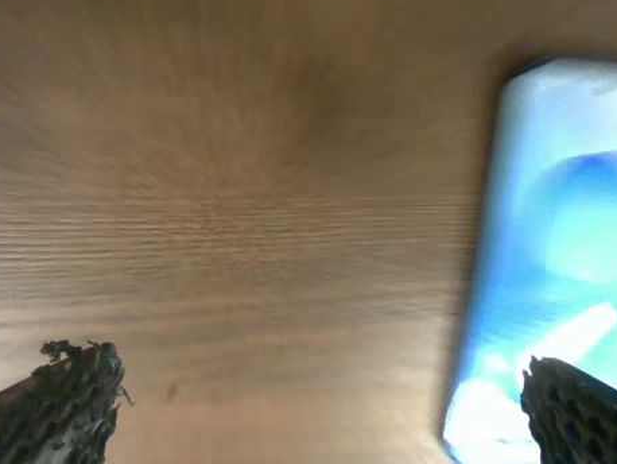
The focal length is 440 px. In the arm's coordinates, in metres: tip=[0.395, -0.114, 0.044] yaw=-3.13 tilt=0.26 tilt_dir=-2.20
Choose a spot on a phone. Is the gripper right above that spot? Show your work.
Phone: at (613, 128)
Going straight down, the gripper lands at: (301, 277)
Error right in the picture ≈ 0.111 m
Error up in the picture ≈ 0.052 m
Picture right, in the arm's axes = (cos(yaw), sin(yaw)) = (cos(-3.13), sin(-3.13)) = (-1.000, -0.012)
Picture up, in the arm's axes = (-sin(yaw), cos(yaw)) = (0.012, -1.000)
Move = error right × picture right + error up × picture up = 0.111 × (-1.000, -0.012) + 0.052 × (0.012, -1.000) = (-0.110, -0.053) m
Target = tip + move = (0.395, -0.114) + (-0.110, -0.053) = (0.285, -0.167) m
Distance to move = √((-0.110)² + (-0.053)²) = 0.122 m
Lined up (within 0.02 m)? 0.122 ≥ 0.02, so no
